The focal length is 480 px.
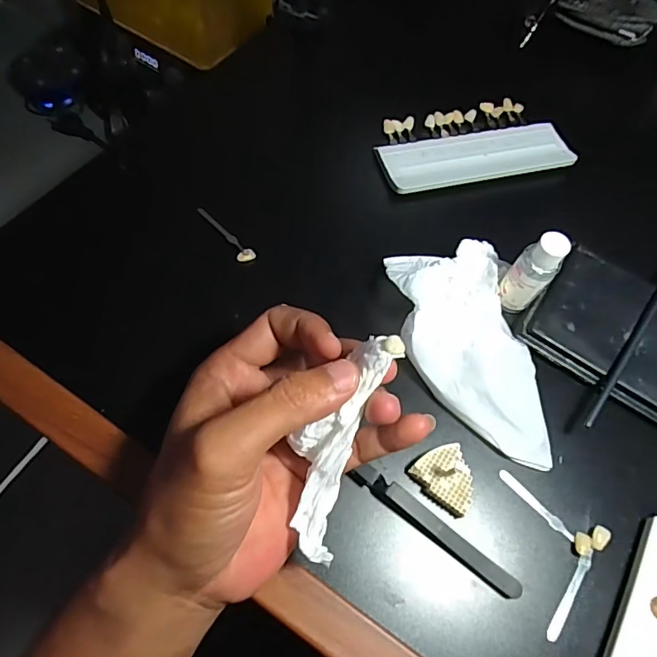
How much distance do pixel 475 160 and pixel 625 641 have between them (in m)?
0.309

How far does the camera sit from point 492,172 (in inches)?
14.39

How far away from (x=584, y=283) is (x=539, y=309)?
3.8 cm

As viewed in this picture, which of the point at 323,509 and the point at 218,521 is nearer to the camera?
the point at 218,521

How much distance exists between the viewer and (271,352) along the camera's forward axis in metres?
0.228

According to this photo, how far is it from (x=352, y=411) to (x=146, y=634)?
121mm

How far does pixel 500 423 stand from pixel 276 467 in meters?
0.130

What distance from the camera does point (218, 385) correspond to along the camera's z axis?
21.5 centimetres

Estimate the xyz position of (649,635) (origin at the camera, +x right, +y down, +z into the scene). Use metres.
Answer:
(0.150, 0.143, 0.225)

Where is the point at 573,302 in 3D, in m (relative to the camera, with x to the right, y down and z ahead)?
(0.156, -0.017, 0.306)

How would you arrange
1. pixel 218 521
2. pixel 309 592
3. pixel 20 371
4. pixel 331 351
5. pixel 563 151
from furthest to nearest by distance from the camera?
1. pixel 563 151
2. pixel 20 371
3. pixel 309 592
4. pixel 331 351
5. pixel 218 521

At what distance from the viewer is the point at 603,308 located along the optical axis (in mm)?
305

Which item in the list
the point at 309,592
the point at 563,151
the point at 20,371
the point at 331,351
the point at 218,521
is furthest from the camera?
the point at 563,151

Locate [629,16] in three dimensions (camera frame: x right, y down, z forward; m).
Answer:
(0.257, -0.266, 0.412)

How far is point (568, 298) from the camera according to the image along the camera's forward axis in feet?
1.009

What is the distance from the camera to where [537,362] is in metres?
0.293

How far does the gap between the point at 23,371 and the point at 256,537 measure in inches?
6.34

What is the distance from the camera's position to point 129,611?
19.0 cm

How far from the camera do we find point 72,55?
24.28 inches

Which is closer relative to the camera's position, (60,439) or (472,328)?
(60,439)

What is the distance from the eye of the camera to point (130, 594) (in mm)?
188

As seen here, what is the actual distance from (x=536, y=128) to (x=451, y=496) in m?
0.303

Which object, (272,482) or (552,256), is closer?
(272,482)
